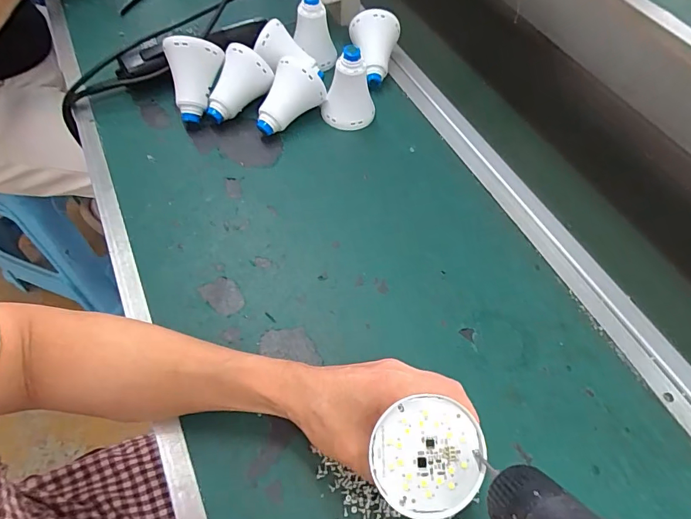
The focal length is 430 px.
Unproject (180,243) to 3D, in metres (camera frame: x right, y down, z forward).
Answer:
(-0.160, -0.015, 0.415)

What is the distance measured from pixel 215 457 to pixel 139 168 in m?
0.314

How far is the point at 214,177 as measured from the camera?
1.521ft

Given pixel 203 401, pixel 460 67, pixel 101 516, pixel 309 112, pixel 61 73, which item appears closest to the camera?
pixel 203 401

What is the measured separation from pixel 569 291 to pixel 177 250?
378mm

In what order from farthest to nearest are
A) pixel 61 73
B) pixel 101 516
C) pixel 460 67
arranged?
1. pixel 61 73
2. pixel 460 67
3. pixel 101 516

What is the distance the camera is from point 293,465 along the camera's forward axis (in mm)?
318

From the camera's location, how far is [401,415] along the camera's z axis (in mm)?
245

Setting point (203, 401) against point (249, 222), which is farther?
point (249, 222)

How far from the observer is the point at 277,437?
1.073 feet

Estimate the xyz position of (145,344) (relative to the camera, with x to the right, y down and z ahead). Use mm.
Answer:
(-142, 60, 303)

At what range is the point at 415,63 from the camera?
0.581m

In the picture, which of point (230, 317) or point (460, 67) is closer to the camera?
point (230, 317)

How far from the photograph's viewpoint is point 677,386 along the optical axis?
364 mm

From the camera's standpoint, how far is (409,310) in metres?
0.391

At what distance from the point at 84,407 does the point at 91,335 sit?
5.3 cm

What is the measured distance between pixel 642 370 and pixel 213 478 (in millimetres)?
365

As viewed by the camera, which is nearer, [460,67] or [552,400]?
[552,400]

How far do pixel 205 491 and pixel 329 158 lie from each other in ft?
1.124

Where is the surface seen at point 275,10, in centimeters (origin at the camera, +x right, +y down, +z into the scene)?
(-9.8, -34.8, 59.8)

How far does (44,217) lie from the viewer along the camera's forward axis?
892 millimetres

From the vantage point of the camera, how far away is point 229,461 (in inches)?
12.45

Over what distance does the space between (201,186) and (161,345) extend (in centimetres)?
20.7
